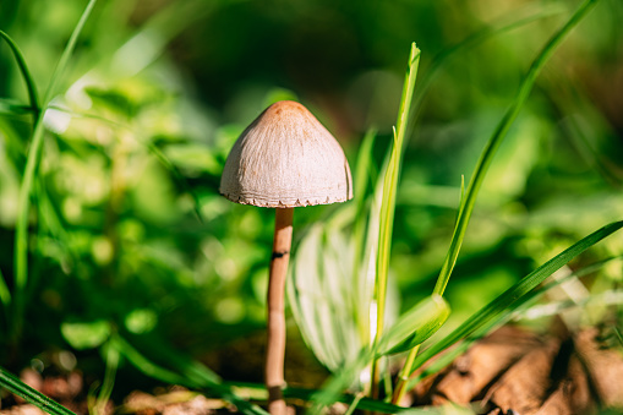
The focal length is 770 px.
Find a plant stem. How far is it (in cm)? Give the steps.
Pixel: (391, 207)
Endpoints: (371, 396), (413, 43)
Apparent size = √((413 - 371)² + (396 - 43)²) = 355 px
Physical size ≈ 7.4 cm
Distance from the camera = focal length · physical size / apparent size = 770 · 7.4 / 355 = 16.1 cm
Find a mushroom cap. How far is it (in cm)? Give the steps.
Pixel: (287, 162)
Endpoints: (225, 162), (348, 163)
Apparent size = √((348 - 225)² + (163 - 162)²) = 123 px
Physical size ≈ 2.5 cm
Distance from the camera = focal length · physical size / apparent size = 770 · 2.5 / 123 = 15.7 cm
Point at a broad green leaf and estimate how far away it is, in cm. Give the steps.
Pixel: (415, 326)
Endpoints: (378, 354), (446, 301)
Apparent size = √((446 - 378)² + (354 - 301)²) = 86 px
Physical size ≈ 1.7 cm
Distance from the camera = focal length · physical size / apparent size = 770 · 1.7 / 86 = 15.2 cm
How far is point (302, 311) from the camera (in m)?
0.186
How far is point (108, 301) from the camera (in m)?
0.196
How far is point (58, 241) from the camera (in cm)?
19.5
